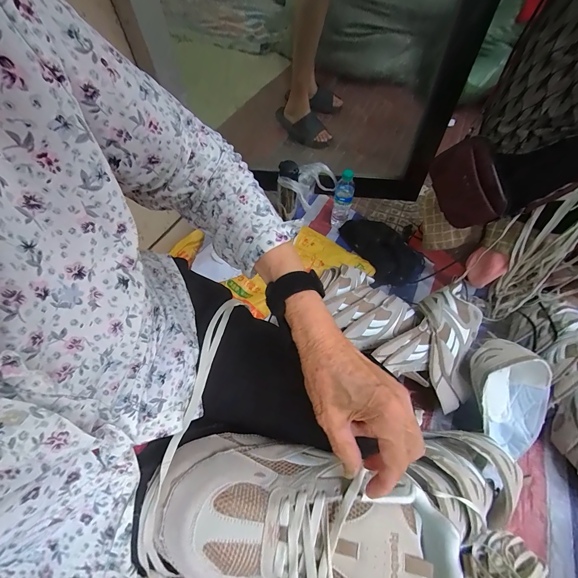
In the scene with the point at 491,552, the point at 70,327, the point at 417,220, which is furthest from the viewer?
the point at 417,220

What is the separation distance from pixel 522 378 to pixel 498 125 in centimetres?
59.2

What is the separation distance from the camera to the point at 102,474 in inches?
9.26

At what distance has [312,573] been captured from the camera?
240 millimetres

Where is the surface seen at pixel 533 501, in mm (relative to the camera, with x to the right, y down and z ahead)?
(532, 463, 636)

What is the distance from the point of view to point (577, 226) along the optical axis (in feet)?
2.016

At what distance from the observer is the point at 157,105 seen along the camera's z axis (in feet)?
0.730

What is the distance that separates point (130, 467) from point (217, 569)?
0.376 feet

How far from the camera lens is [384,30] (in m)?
1.660

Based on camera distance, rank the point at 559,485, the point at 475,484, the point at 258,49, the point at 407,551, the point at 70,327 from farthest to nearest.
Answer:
the point at 258,49 > the point at 559,485 > the point at 475,484 > the point at 407,551 > the point at 70,327

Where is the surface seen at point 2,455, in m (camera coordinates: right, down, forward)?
(-0.173, 0.100, 0.171)

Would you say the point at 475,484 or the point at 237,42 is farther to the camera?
the point at 237,42

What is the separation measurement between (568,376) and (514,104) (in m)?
0.614

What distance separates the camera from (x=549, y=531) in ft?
1.982

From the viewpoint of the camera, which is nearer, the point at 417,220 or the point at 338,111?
the point at 417,220

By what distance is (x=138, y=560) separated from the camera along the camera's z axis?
0.269 meters

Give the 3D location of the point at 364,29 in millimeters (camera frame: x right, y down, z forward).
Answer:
(461, -1599, 1745)

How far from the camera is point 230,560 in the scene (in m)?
0.241

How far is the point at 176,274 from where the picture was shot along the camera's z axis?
1.288 ft

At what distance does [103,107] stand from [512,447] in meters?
0.929

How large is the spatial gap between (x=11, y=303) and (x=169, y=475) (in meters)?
0.208

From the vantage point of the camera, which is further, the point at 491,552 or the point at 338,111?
the point at 338,111

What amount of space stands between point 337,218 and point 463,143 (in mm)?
455
